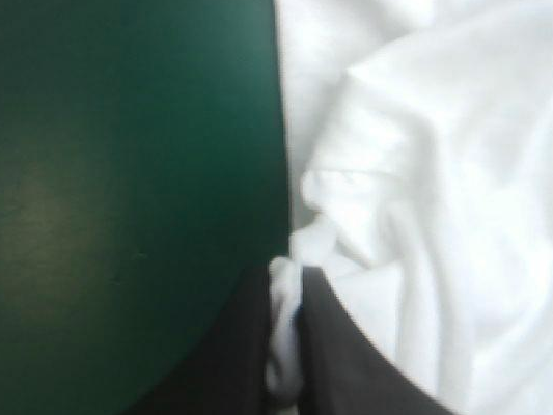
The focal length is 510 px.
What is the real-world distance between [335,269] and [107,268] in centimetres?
8.1

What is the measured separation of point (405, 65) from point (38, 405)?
182 mm

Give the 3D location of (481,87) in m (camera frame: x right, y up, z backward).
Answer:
(0.074, 0.043, -0.183)

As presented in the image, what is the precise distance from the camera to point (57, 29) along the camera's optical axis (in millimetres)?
165

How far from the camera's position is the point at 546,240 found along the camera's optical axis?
19.2 centimetres

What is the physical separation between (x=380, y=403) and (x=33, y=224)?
0.497 feet

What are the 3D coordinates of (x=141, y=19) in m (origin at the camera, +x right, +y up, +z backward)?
(-0.044, 0.062, -0.166)

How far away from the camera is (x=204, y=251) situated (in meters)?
0.19

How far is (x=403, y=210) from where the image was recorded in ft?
0.60

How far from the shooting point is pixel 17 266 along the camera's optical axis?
18.6cm

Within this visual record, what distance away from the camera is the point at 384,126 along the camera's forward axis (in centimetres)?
18.1

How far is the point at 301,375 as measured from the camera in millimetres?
99

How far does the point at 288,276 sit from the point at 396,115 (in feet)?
0.30

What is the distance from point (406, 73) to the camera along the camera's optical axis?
178mm

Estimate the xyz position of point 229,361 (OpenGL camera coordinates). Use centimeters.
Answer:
(-0.7, -2.3, -8.0)

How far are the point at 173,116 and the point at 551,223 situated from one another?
5.64 inches

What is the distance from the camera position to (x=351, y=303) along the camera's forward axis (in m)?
0.17

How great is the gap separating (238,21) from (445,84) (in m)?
0.08
